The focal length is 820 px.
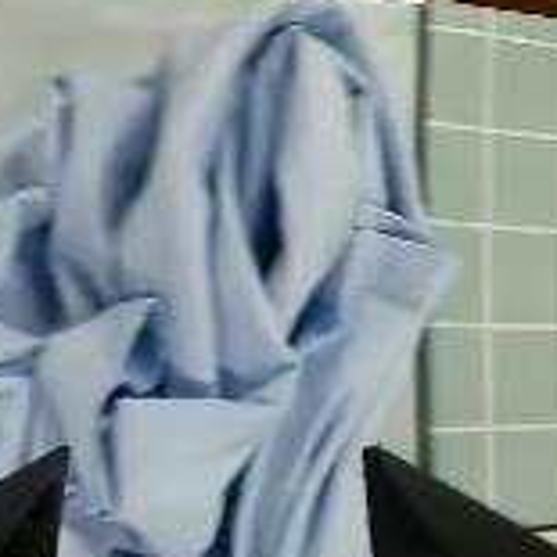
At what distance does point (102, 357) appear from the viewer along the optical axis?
0.35 meters

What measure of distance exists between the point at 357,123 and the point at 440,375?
13.2 cm

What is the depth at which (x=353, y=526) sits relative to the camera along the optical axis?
15.07 inches

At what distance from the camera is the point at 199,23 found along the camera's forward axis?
1.306ft

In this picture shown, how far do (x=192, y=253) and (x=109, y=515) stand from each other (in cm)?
12.0

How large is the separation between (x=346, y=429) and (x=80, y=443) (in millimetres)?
125

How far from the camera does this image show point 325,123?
41.4cm

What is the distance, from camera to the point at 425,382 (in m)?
0.41

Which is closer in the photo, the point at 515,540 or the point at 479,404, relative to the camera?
the point at 515,540

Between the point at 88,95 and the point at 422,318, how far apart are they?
19.3 cm

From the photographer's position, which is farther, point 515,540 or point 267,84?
point 267,84

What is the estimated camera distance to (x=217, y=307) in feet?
1.22

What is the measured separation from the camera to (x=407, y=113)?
1.433 feet

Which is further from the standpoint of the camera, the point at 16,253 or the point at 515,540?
the point at 16,253

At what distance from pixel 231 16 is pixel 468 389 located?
0.22 m

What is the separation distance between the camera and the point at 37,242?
1.146 feet

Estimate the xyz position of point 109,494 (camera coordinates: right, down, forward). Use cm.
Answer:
(-7.0, 9.0, 33.7)

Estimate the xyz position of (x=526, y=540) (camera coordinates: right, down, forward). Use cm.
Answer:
(4.2, 4.5, 14.4)

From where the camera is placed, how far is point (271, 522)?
36.7cm

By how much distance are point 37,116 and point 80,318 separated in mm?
91

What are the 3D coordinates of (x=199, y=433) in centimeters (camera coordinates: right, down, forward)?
(-3.5, 6.8, 35.7)
